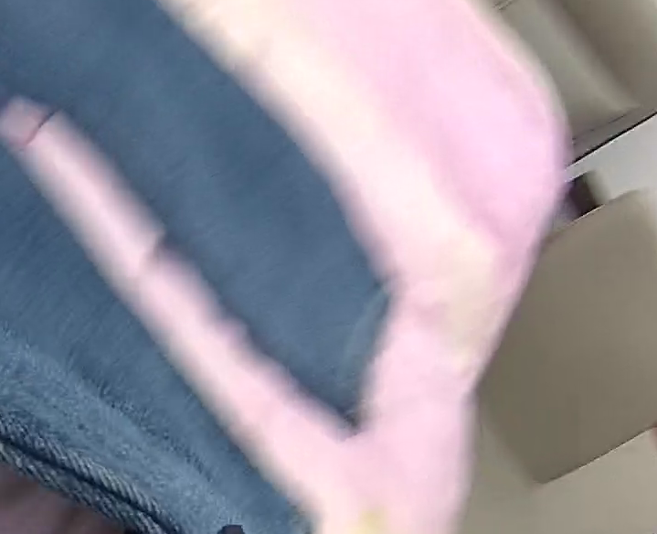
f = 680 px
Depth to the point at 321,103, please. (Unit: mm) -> ~594 millimetres
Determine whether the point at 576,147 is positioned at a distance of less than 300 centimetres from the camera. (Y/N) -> Y
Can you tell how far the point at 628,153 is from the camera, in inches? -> ~55.0 inches
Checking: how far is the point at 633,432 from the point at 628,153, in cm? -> ~61.0 centimetres
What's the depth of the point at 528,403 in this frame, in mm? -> ~1164 millimetres
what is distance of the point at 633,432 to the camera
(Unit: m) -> ~1.152 metres
